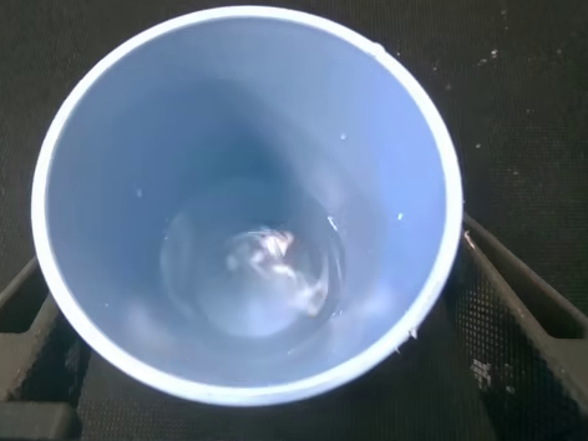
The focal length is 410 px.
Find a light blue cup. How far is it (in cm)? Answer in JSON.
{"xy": [246, 191], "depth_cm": 14.6}
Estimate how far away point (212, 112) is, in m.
0.116
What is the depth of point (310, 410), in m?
0.153
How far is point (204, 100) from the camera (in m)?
0.112
